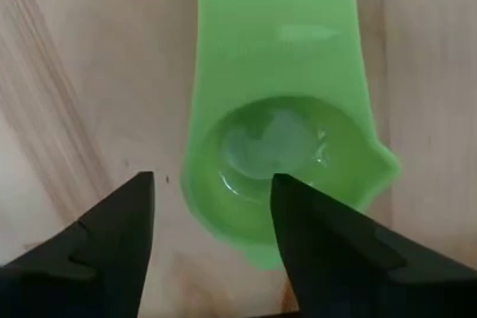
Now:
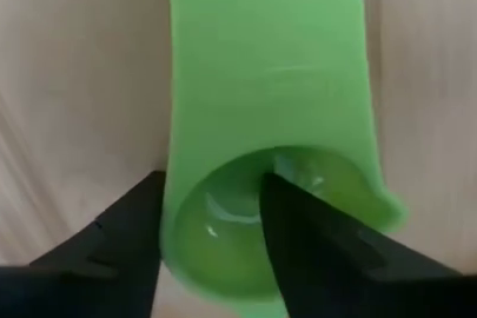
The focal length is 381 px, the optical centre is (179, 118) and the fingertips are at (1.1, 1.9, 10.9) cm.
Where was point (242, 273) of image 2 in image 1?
[249, 224]
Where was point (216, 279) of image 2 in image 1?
[229, 225]
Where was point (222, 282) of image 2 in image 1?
[233, 227]
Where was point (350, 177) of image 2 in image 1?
[348, 130]
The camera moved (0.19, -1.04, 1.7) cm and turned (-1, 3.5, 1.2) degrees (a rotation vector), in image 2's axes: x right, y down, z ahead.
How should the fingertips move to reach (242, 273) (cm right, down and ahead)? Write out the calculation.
Match in image 1: (249, 224)
Lens distortion: small
Corrected for the turn = (249, 224) rotated by (1, -3.5, -1.2) degrees = (227, 215)
Disparity in y = 215 - 273 = -58 px
Pixels from centre = 215 - 118 = 97 px
Depth = (focal length × move down - pixels from centre × move ahead) / disparity = (381 × (-1.04) - 97 × 1.7) / (-58) = (-396.24 - 164.9) / (-58) = -561.14 / (-58) = 9.7 cm
Right of the camera = (x - centre x) × depth / focal length = (242 - 179) × 9.7 / 381 = 1.6 cm
Down from the camera = (y - centre y) × depth / focal length = (273 - 118) × 9.7 / 381 = 3.9 cm
Offset = (right, down, depth) - fingertips = (1.6, 3.9, 9.7) - (1.1, 1.9, 10.9) = (0.5, 2.0, -1.2) cm
Would closing now pinch that exact spot? maybe
